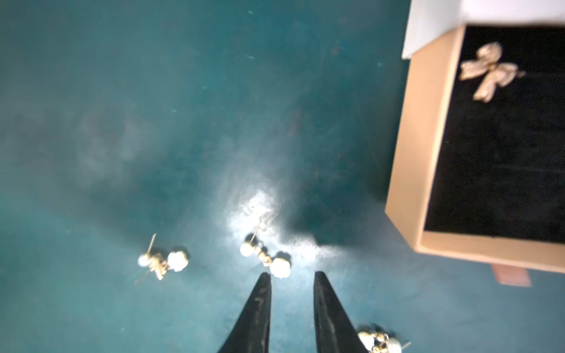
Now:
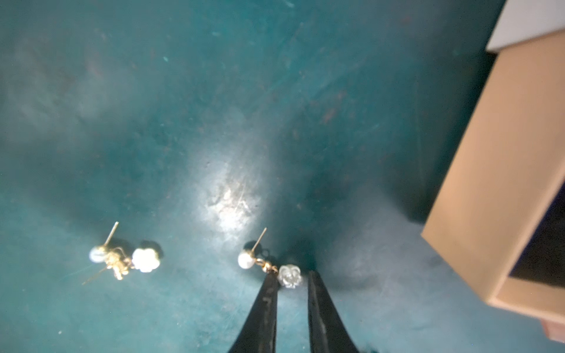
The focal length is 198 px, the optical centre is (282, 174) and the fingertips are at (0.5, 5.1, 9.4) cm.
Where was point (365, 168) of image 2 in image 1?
[330, 165]
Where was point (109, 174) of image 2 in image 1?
[146, 199]
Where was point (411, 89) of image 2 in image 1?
[351, 97]
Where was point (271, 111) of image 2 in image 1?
[251, 134]
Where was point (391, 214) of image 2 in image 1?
[360, 197]
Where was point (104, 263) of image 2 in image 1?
[148, 267]
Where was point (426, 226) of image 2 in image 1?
[387, 204]
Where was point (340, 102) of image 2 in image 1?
[299, 118]
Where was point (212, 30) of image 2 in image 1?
[202, 85]
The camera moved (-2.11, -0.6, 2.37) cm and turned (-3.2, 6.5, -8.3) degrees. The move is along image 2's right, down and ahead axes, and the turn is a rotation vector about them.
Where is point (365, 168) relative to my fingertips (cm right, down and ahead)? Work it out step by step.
Match in image 1: (330, 165)
Lens distortion: small
Without the rotation = (330, 165) rotated by (3.2, -6.5, 8.3) degrees = (309, 160)
Disparity in x = 309 − 365 = -56 px
Pixels from centre = 309 − 282 = 27 px
Depth = (focal length × move right − pixels from centre × move ahead) / disparity = (198 × (-2.11) − 27 × 2.37) / (-56) = (-417.78 − 63.99) / (-56) = -481.77 / (-56) = 8.6 cm
Right of the camera = (x − centre x) × depth / focal length = (365 − 282) × 8.6 / 198 = 3.6 cm
Down from the camera = (y − centre y) × depth / focal length = (168 − 174) × 8.6 / 198 = -0.3 cm
From the fingertips = (right, down, depth) − fingertips = (3.6, -0.3, 8.6) − (0.5, 5.1, 9.4) = (3.1, -5.4, -0.8) cm
Would closing now pinch that exact spot? no
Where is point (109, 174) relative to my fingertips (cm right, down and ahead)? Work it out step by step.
Match in image 1: (146, 199)
Lens distortion: small
Without the rotation = (146, 199) rotated by (3.2, -6.5, 8.3) degrees = (109, 166)
Disparity in y = 166 − 174 = -8 px, too small to triangulate
Estimated depth ≈ 9.2 cm
Right of the camera = (x − centre x) × depth / focal length = (109 − 282) × 9.2 / 198 = -8.0 cm
Down from the camera = (y − centre y) × depth / focal length = (174 − 174) × 9.2 / 198 = 0.0 cm
From the fingertips = (right, down, depth) − fingertips = (-8.0, 0.0, 9.2) − (0.5, 5.1, 9.4) = (-8.5, -5.1, -0.2) cm
Would closing now pinch that exact spot? no
